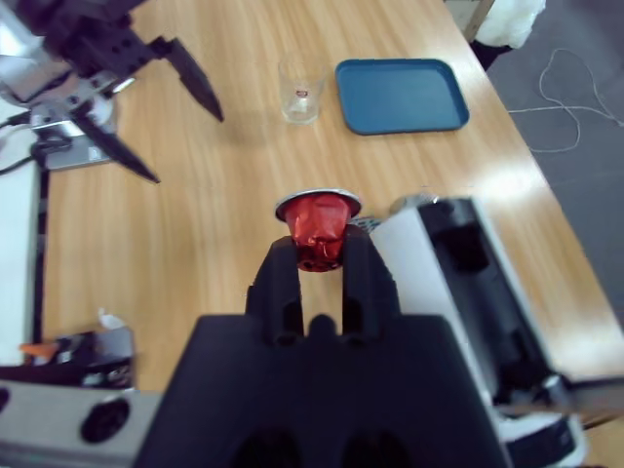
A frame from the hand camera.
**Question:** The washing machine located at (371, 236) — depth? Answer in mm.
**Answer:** washing machine not found

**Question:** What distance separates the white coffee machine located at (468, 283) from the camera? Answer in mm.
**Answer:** 199 mm

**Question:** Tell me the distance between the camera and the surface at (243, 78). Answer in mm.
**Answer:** 515 mm

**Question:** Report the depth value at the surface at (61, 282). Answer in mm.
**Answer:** 375 mm

